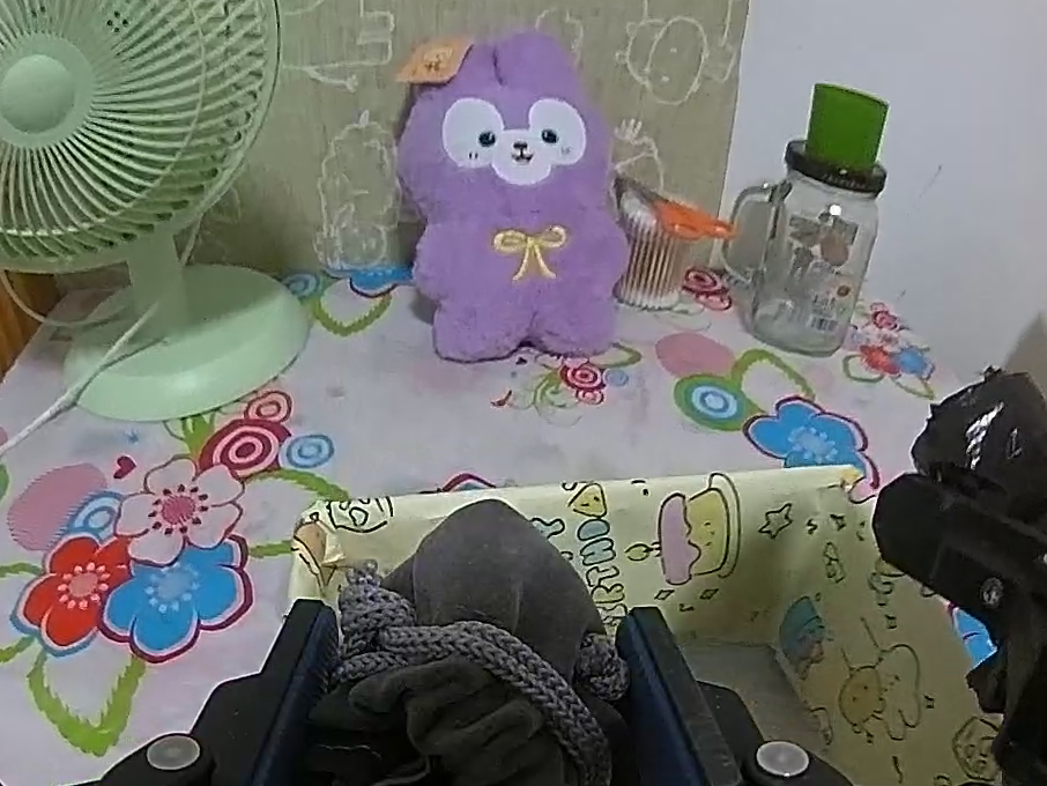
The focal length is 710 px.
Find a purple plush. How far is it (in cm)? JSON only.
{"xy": [504, 150], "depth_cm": 41.1}
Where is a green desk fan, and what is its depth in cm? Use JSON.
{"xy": [67, 36], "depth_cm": 22.6}
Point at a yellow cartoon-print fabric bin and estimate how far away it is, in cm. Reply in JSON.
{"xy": [766, 573], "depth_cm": 25.1}
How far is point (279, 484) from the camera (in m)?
0.361
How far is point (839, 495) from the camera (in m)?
0.231
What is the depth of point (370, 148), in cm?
49.6
